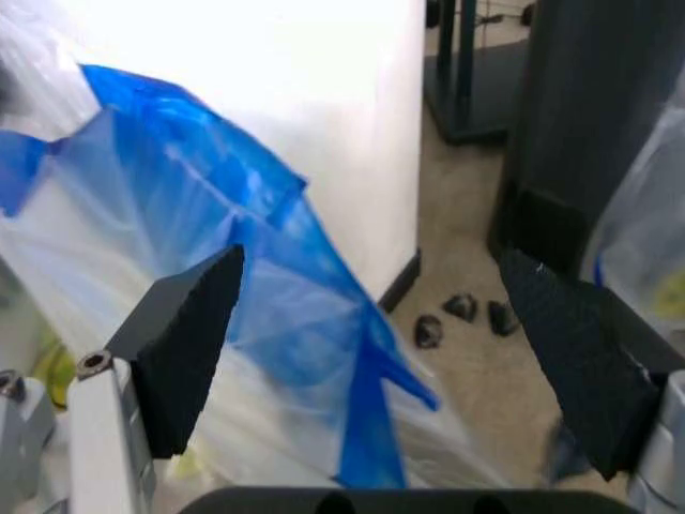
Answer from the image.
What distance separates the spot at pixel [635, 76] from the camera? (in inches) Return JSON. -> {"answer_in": 20.1}
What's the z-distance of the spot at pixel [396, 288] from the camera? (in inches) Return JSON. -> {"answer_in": 28.9}
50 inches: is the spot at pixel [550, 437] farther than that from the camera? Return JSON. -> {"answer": false}
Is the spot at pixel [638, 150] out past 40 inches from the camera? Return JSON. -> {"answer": false}
